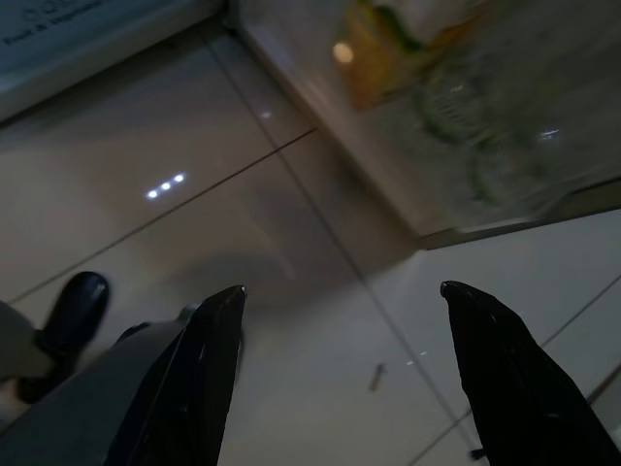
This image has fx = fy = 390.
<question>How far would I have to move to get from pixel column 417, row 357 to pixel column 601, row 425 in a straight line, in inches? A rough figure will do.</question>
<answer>My estimate is 26 inches.</answer>
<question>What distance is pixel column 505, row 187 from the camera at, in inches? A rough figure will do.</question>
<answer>Approximately 12 inches.</answer>
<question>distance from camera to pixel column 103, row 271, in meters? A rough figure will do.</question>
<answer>It's 0.61 meters away.</answer>
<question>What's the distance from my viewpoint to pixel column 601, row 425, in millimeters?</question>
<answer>The depth is 65 millimeters.</answer>
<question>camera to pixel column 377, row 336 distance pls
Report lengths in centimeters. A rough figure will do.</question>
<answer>It's about 68 centimeters away.</answer>
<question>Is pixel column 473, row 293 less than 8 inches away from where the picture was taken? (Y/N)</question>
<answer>Y</answer>
